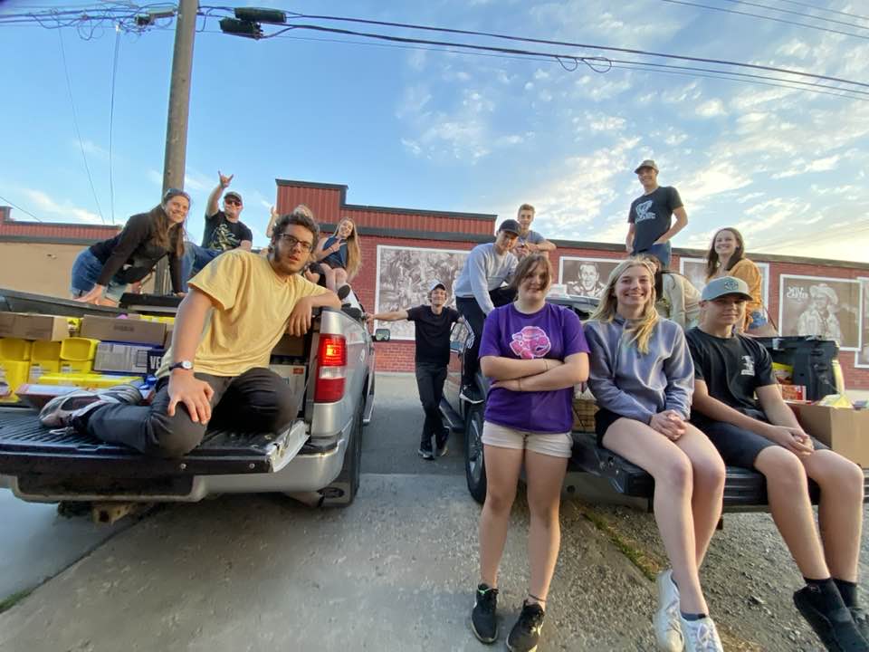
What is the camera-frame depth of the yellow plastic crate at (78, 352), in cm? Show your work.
Edges: (60, 350), (96, 350)
Actual span parallel to the image plane ≈ 25.1 cm
Span in pixels = 96 - 60 = 36 px
Focal length ≈ 400 px
Depth = focal length * actual span / span in pixels = 400 * 25.1 / 36 = 278.9 cm
